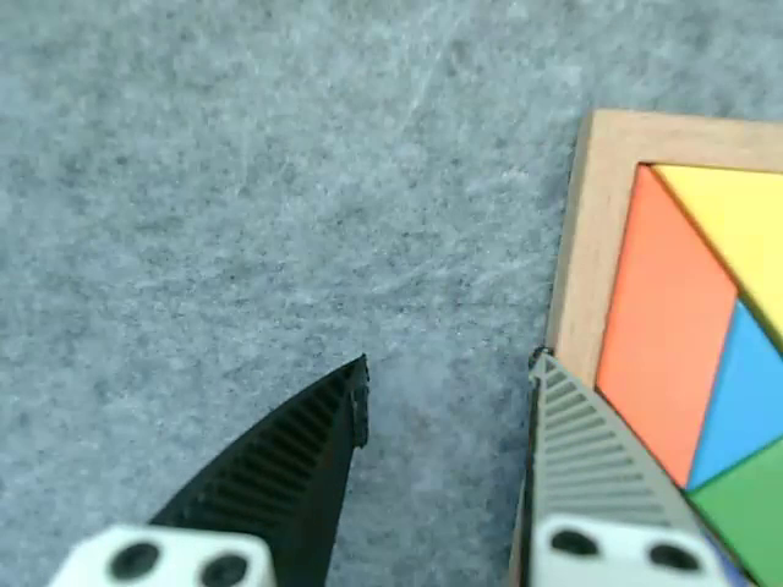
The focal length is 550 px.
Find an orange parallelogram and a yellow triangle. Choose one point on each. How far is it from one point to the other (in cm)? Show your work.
Orange parallelogram: at (673, 302), depth ≈ 12.2 cm
Yellow triangle: at (735, 207), depth ≈ 11.4 cm
Difference across the image ≈ 2.2 cm
Depth difference = 12.2 − 11.4 = 0.8 cm
Distance = √(difference across the image² + depth difference²) = √(2.2² + 0.8²) = 2.3 cm
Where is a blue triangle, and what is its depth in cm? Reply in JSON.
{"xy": [743, 421], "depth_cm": 12.7}
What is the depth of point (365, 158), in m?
0.121
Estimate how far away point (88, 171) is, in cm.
12.3
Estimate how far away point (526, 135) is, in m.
0.120
